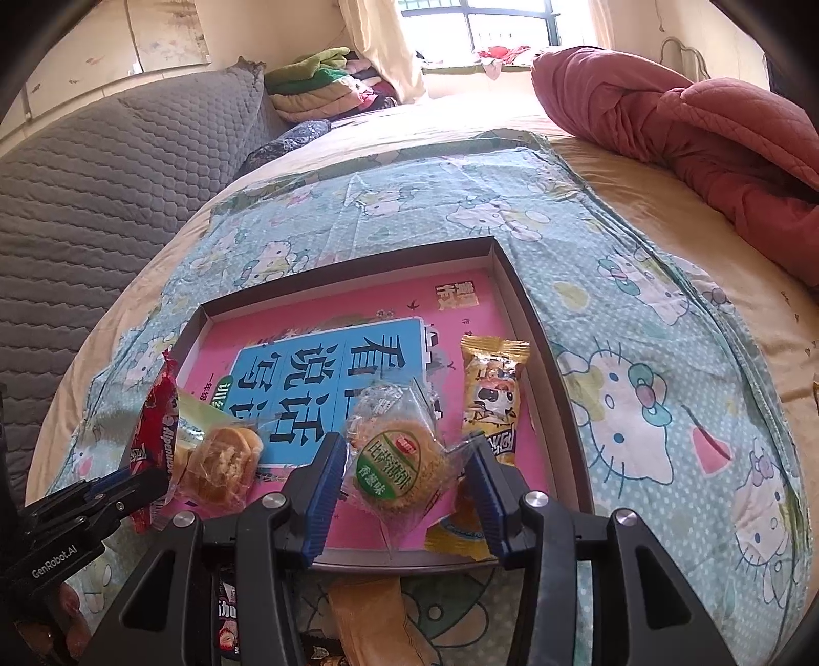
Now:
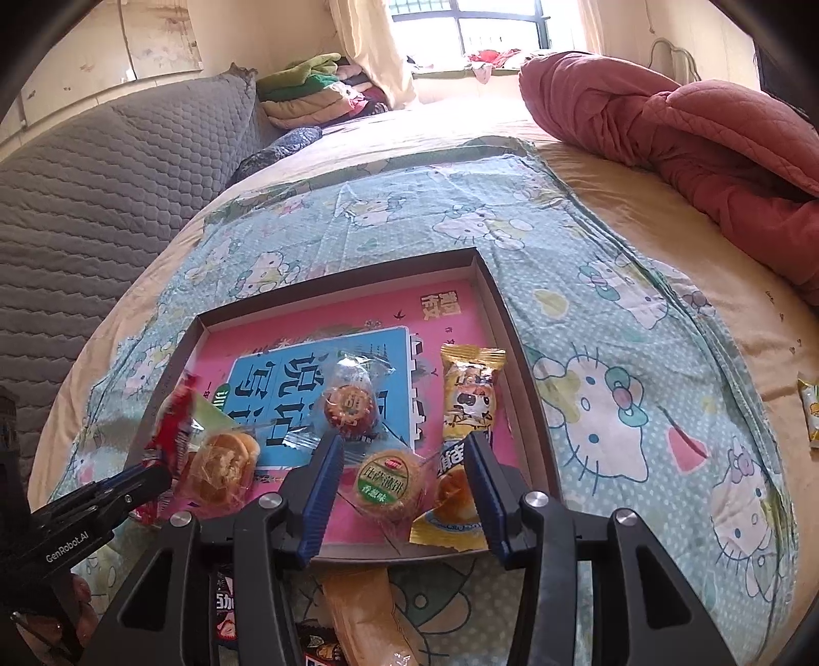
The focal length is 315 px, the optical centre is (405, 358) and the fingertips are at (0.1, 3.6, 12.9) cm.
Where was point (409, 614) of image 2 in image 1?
[422, 626]
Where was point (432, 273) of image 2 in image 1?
[447, 262]
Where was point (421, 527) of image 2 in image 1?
[436, 534]
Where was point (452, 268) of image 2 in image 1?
[468, 257]
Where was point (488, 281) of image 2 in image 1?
[507, 270]
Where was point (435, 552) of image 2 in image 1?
[451, 560]
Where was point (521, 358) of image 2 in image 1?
[546, 351]
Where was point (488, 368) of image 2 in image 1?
[512, 361]
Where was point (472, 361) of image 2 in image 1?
[494, 354]
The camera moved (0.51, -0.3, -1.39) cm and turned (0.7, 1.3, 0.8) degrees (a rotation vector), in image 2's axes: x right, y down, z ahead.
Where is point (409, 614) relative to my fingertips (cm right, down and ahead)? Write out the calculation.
In image 1: (422, 626)
Lens distortion: too large to triangulate
Depth by eye: about 11.8 cm
Right of the camera: about 0.2 cm
Down from the camera: about 12.6 cm
Offset = (right, down, depth) - fingertips = (0.2, 12.6, 11.8) - (0.1, 3.6, 12.9) = (0.1, 9.0, -1.1) cm
Between the fingers? no
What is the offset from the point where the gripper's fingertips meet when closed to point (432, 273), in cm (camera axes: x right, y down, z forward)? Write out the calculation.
In image 1: (447, 262)
Lens distortion: small
With the camera's turn undone = (447, 262) rotated by (-0.7, -1.3, -0.8) degrees = (438, 266)
Parallax in y = 266 - 273 = -7 px, too small to triangulate
Depth by eye: about 27.0 cm
Right of the camera: about 2.3 cm
Down from the camera: about -7.5 cm
Offset = (right, down, depth) - fingertips = (2.3, -7.5, 27.0) - (0.1, 3.6, 12.9) = (2.2, -11.1, 14.1) cm
Between the fingers? no
